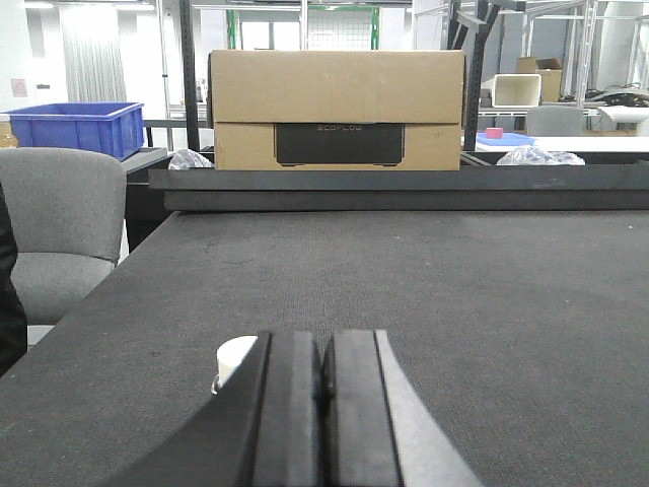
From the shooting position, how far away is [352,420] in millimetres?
79

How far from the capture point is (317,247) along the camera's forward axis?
0.735 m

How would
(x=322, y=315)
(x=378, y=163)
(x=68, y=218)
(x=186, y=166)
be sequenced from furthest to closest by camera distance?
(x=186, y=166) > (x=68, y=218) > (x=378, y=163) > (x=322, y=315)

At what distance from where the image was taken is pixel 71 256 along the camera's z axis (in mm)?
1116

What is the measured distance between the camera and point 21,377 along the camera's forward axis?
1.387ft

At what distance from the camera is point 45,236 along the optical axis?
3.654 feet

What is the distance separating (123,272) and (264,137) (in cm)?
36.6

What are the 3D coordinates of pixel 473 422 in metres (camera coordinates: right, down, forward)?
(0.111, 0.141, 0.352)

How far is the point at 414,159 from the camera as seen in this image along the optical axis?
919 mm

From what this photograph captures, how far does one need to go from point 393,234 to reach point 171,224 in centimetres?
37.9

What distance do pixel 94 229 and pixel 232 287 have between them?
0.636 metres

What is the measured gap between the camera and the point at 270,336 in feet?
0.342

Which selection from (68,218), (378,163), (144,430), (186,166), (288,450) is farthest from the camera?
(186,166)

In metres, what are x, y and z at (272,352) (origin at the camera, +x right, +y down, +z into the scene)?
(-0.008, 0.025, 0.097)

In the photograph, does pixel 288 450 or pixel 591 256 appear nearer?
pixel 288 450

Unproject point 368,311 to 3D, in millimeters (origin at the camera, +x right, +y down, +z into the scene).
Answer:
(57, 95, 525)

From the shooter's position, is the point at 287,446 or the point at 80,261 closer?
the point at 287,446

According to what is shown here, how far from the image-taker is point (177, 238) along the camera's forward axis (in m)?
0.783

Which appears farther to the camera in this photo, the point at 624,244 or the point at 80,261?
the point at 80,261

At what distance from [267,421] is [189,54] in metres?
1.800

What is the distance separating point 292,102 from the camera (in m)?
0.888

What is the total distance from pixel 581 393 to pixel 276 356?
37.3cm

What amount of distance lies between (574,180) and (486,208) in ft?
0.532
